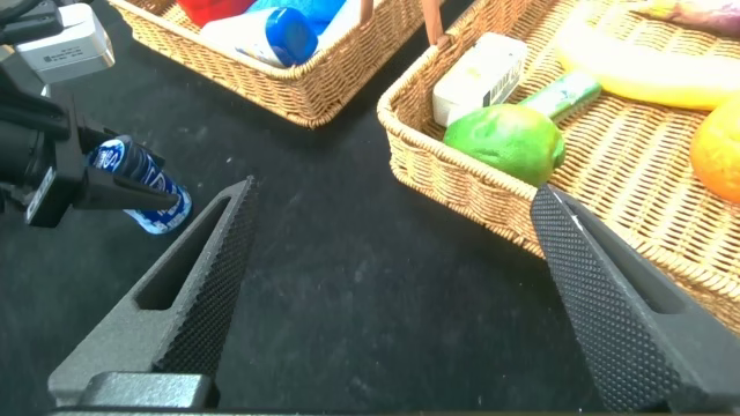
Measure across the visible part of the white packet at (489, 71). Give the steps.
Physical span ≈ 9.2 cm
Edges: (439, 122), (519, 41)
Span in the image = √((519 - 439)² + (122 - 41)²) = 114 px
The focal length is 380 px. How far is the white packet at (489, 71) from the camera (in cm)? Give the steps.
Distance = focal length · physical span / span in the image = 380 · 9.2 / 114 = 30.7 cm
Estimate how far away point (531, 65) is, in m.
0.352
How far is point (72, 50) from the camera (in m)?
0.233
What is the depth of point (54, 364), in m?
0.295
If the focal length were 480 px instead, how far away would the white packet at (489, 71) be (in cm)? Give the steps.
Distance = focal length · physical span / span in the image = 480 · 9.2 / 114 = 38.7 cm
